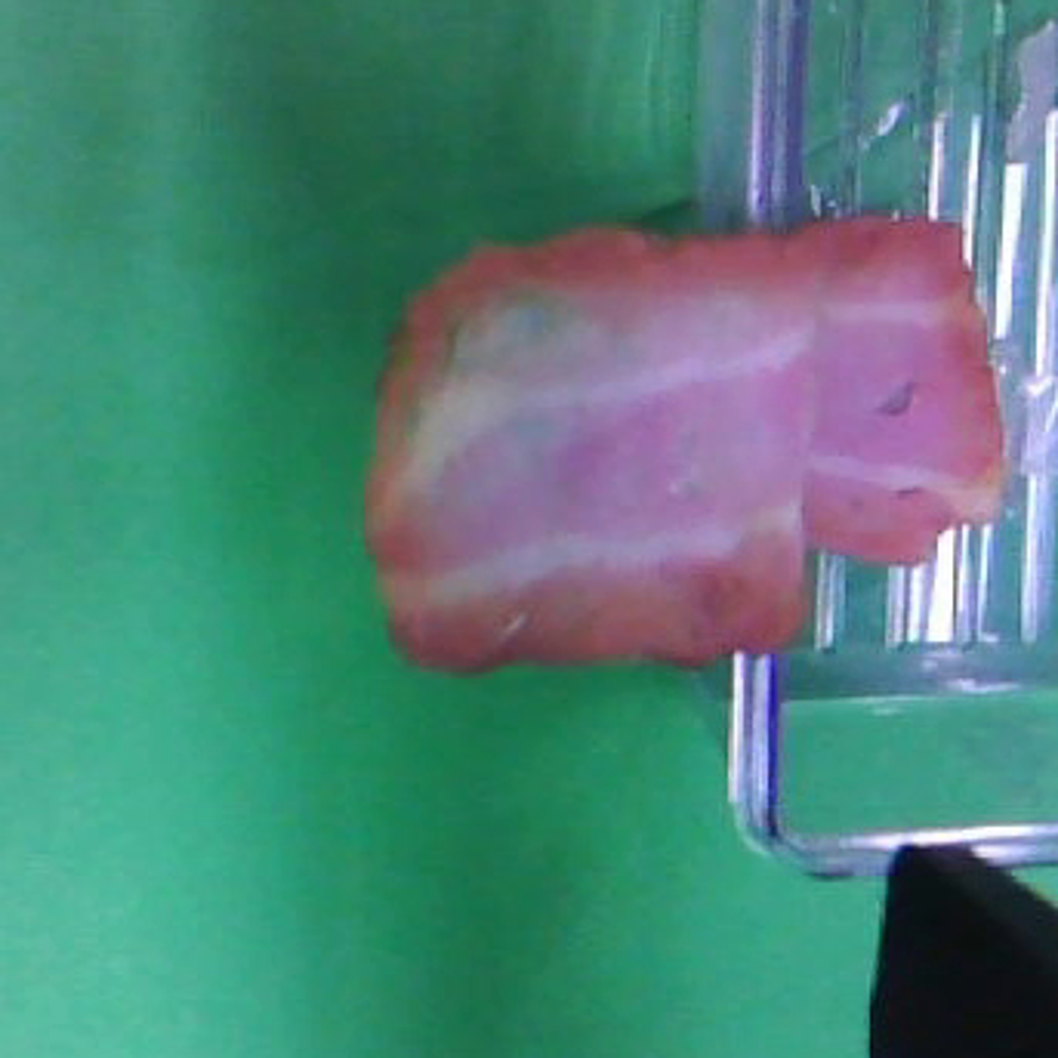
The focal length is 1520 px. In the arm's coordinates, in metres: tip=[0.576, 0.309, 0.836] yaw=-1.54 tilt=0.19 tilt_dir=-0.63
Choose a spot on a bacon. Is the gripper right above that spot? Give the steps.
Bacon: pixel (627, 421)
Where the gripper would land: (317, 624)
Error right in the image ≈ 0.026 m
Error up in the image ≈ 0.038 m
Image right, in the arm's axes = (cos(yaw), sin(yaw)) = (cos(-1.54), sin(-1.54)) = (0.031, -1.000)
Image up, in the arm's axes = (-sin(yaw), cos(yaw)) = (1.000, 0.031)
Move = error right · image right + error up · image up = 0.026 · (0.031, -1.000) + 0.038 · (1.000, 0.031) = (0.039, -0.025) m
New position = tip + move = (0.576, 0.309) + (0.039, -0.025) = (0.615, 0.284) m
Length of the move = √(0.039² + (-0.025)²) = 0.046 m
Lined up (within 0.02 m)? 0.046 ≥ 0.02, so no
